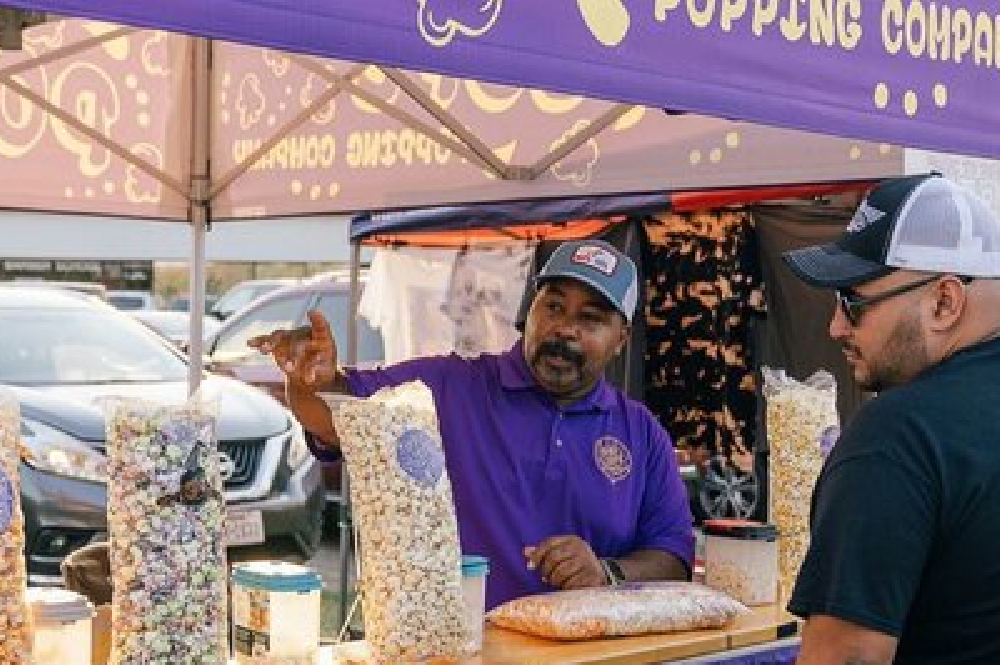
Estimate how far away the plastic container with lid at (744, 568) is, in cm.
275.6
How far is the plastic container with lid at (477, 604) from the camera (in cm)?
223.4
